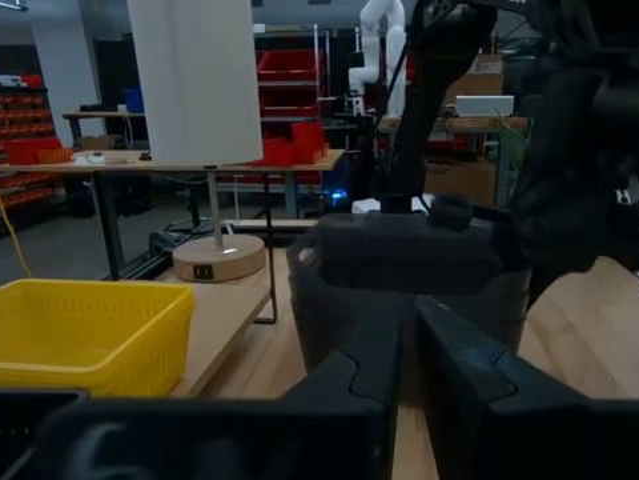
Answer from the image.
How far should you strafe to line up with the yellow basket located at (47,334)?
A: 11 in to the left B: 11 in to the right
A
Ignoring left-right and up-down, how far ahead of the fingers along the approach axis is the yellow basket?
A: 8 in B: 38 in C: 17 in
A
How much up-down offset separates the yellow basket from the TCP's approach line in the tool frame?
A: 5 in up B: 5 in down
B
